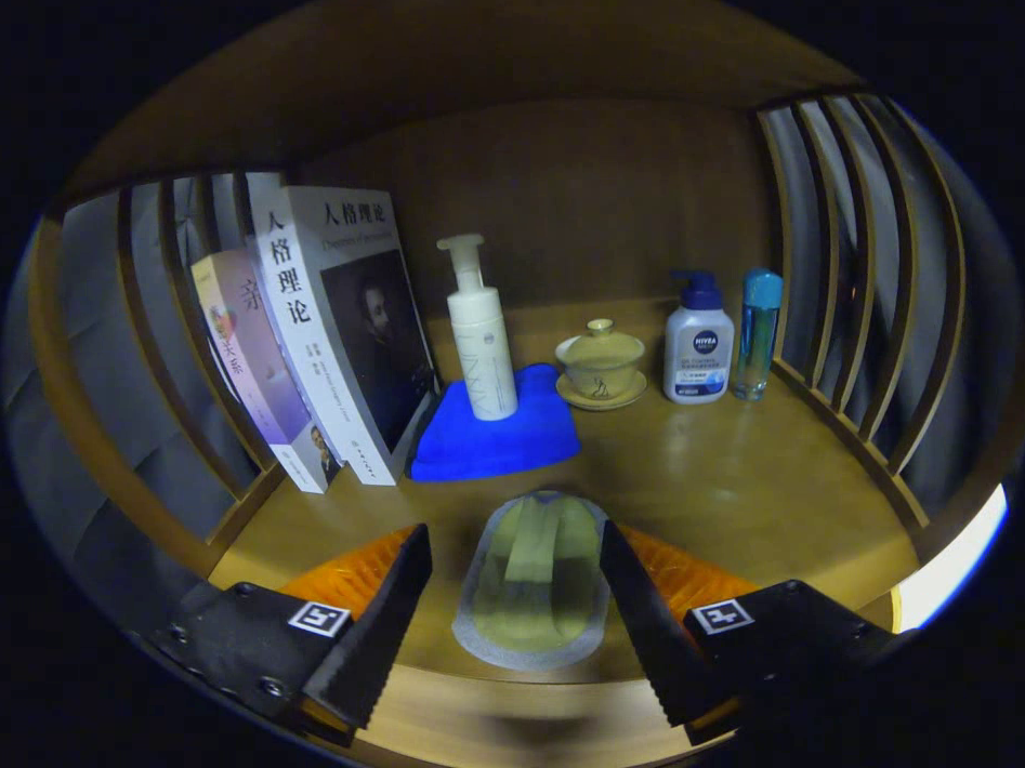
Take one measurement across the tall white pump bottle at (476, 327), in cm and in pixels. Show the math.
Actual size ≈ 4.3 cm
Edges: (452, 333), (504, 322)
Size in the image = sqrt((504 - 452)^2 + (333 - 322)^2) = 53 px
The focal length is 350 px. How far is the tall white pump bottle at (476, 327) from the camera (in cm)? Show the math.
Distance from the camera = focal length * actual size / size in the image = 350 * 4.3 / 53 = 28.4 cm
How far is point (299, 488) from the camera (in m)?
0.261
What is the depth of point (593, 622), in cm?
12.6
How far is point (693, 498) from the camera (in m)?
0.210
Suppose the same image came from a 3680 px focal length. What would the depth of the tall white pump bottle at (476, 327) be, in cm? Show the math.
Distance from the camera = focal length * actual size / size in the image = 3680 * 4.3 / 53 = 298.6 cm
